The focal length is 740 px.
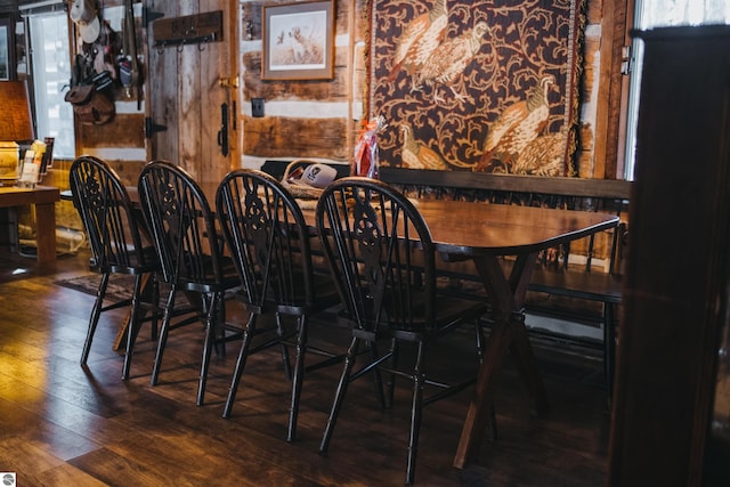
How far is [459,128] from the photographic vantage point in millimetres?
3852

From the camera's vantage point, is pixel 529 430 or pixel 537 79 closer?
pixel 529 430

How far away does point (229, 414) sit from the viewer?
269 centimetres

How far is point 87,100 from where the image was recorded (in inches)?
228

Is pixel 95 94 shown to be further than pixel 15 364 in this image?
Yes

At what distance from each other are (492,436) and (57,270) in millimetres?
3730

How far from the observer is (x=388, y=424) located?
2.66 m

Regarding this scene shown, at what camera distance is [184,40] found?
5.27m

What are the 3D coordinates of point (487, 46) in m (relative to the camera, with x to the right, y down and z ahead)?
(0.62, -0.99, 3.72)

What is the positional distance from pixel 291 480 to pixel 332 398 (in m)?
0.70

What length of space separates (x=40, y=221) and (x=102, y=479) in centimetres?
373

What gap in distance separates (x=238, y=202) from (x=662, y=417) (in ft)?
5.59

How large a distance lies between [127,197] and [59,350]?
36.2 inches

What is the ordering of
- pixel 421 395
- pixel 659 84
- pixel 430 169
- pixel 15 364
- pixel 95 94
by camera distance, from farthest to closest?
pixel 95 94 > pixel 430 169 > pixel 15 364 > pixel 421 395 > pixel 659 84

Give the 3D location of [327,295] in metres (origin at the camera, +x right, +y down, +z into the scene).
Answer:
(-0.13, 0.19, 2.68)

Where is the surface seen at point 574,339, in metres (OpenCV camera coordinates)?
(0.85, 0.39, 3.00)

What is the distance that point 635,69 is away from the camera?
3369 millimetres

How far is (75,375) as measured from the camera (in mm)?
3094

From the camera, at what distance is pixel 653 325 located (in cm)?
115

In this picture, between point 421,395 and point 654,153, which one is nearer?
point 654,153

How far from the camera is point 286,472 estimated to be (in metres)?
2.27

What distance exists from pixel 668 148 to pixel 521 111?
2.61m

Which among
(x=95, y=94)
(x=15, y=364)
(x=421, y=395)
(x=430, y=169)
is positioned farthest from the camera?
(x=95, y=94)
